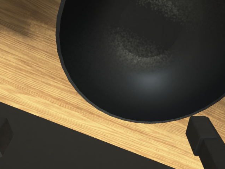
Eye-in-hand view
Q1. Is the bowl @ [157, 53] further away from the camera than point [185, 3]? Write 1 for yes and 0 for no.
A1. 1

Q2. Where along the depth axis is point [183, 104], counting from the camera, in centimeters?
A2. 20.4

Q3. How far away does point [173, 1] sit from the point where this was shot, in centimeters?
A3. 18.8

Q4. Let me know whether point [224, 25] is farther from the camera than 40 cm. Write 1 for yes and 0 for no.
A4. 0

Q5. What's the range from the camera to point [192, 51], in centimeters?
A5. 20.7

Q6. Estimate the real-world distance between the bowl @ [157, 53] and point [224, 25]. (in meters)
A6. 0.068

